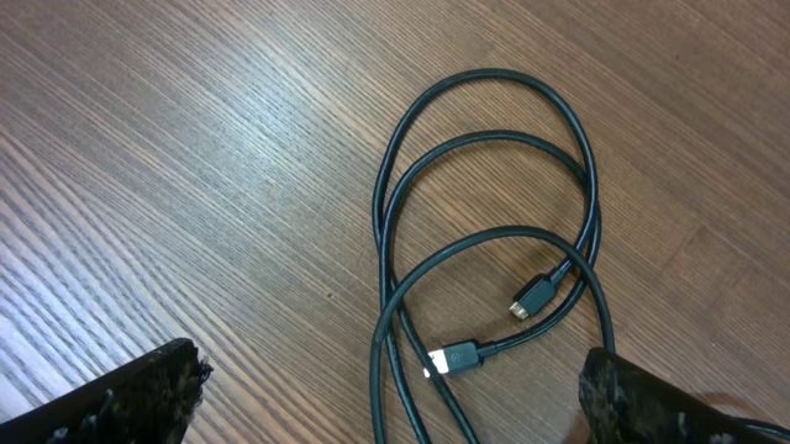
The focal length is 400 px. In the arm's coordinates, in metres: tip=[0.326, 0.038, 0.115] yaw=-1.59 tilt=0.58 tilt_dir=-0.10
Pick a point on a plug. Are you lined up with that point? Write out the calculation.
Plug: at (457, 358)
Where the gripper would land: (380, 312)
Error right in the image ≈ 0.041 m
Error up in the image ≈ -0.023 m
Image right, in the arm's axes = (cos(yaw), sin(yaw)) = (cos(-1.59), sin(-1.59)) = (-0.019, -1.000)
Image up, in the arm's axes = (-sin(yaw), cos(yaw)) = (1.000, -0.019)
Move = error right × image right + error up × image up = 0.041 × (-0.019, -1.000) + (-0.023) × (1.000, -0.019) = (-0.024, -0.041) m
Goal = tip + move = (0.326, 0.038) + (-0.024, -0.041) = (0.302, -0.003) m
Length of the move = √((-0.024)² + (-0.041)²) = 0.048 m
Lined up (within 0.02 m)? 0.048 ≥ 0.02, so no
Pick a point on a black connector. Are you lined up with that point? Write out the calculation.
Black connector: at (533, 297)
Where the gripper would land: (380, 312)
Error right in the image ≈ 0.083 m
Error up in the image ≈ 0.010 m
Image right, in the arm's axes = (cos(yaw), sin(yaw)) = (cos(-1.59), sin(-1.59)) = (-0.019, -1.000)
Image up, in the arm's axes = (-sin(yaw), cos(yaw)) = (1.000, -0.019)
Move = error right × image right + error up × image up = 0.083 × (-0.019, -1.000) + 0.010 × (1.000, -0.019) = (0.008, -0.083) m
Goal = tip + move = (0.326, 0.038) + (0.008, -0.083) = (0.334, -0.045) m
Length of the move = √(0.008² + (-0.083)²) = 0.083 m
Lined up (within 0.02 m)? 0.083 ≥ 0.02, so no
